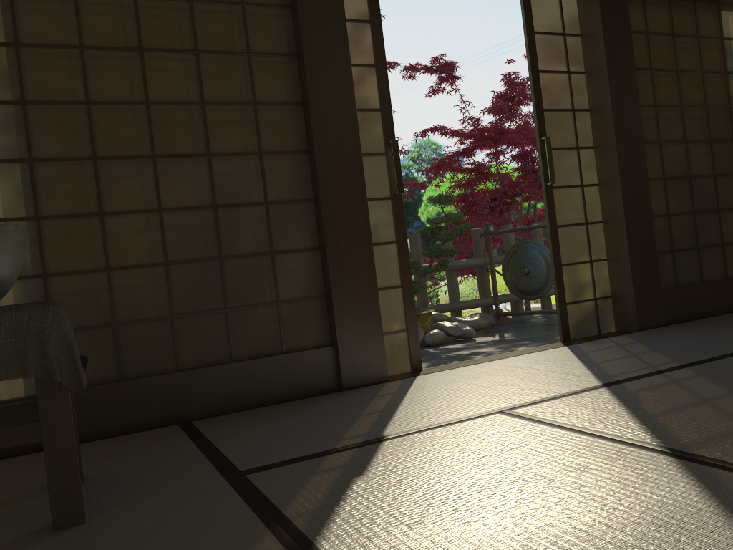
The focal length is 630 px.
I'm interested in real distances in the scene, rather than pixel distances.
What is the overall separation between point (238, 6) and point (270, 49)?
0.83ft

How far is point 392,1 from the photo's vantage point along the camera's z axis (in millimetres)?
10499

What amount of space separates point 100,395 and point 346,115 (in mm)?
1779

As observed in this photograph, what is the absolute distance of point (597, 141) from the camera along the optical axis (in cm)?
417

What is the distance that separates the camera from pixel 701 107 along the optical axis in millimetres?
4523

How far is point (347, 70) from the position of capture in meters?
3.28

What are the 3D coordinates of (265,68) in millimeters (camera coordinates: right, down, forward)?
(-506, -1039, 3195)

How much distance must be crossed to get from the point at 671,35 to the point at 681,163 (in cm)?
90

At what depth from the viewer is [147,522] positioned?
5.32 ft

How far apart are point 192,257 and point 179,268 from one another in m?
0.08

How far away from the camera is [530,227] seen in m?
6.10

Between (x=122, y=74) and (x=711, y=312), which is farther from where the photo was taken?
(x=711, y=312)

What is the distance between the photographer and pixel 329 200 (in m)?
3.20

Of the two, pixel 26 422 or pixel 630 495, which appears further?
pixel 26 422

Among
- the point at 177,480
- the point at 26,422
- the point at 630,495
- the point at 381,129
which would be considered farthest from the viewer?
the point at 381,129

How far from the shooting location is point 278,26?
3.23 metres

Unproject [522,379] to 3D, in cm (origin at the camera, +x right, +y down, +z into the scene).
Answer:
(71, 48, 289)

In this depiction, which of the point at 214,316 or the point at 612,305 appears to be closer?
the point at 214,316

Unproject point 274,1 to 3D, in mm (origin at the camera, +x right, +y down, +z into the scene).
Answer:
(-468, -1393, 3230)

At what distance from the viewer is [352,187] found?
326cm

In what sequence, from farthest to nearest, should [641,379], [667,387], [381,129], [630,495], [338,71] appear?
1. [381,129]
2. [338,71]
3. [641,379]
4. [667,387]
5. [630,495]

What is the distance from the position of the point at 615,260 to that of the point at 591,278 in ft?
0.62

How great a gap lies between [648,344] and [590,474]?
213 cm
